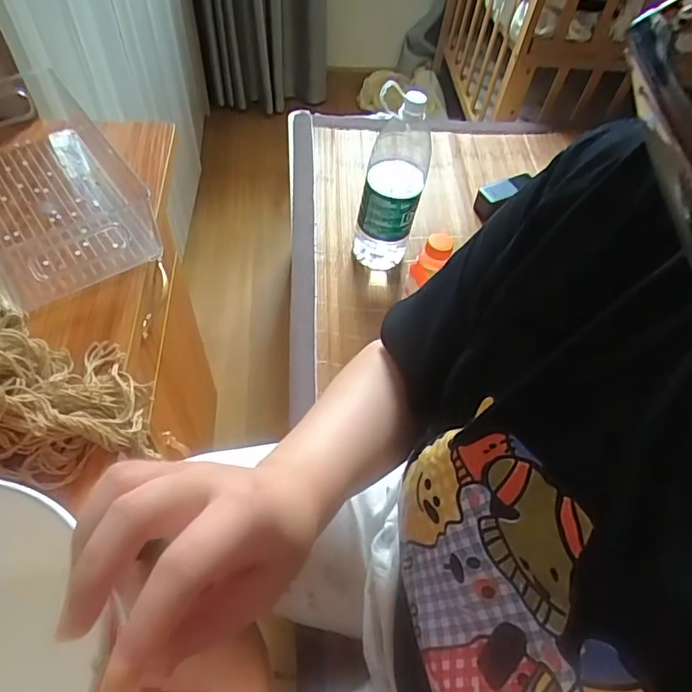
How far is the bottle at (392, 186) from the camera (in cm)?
91.6
